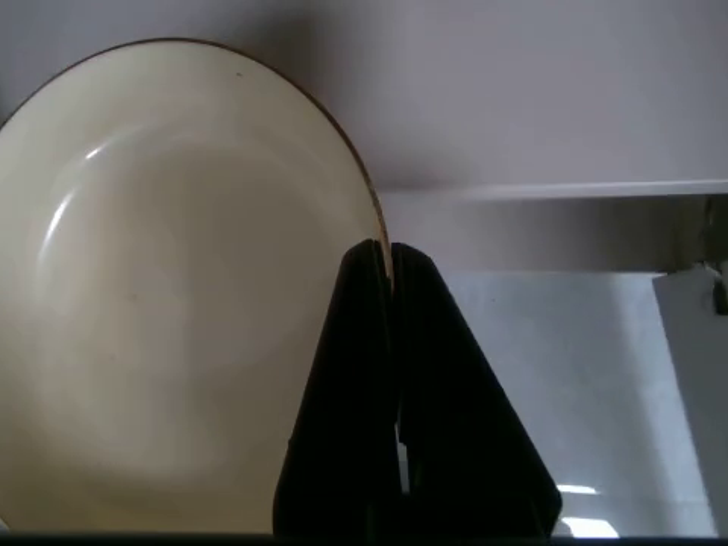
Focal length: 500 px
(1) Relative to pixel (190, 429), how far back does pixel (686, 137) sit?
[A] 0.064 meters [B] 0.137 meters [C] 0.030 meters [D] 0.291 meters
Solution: [A]
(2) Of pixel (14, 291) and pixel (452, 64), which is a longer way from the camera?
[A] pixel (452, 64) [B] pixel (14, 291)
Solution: [A]
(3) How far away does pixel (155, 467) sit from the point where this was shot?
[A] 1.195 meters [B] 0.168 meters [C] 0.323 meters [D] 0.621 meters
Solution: [B]
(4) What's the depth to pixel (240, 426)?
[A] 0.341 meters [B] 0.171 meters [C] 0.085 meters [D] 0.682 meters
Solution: [B]
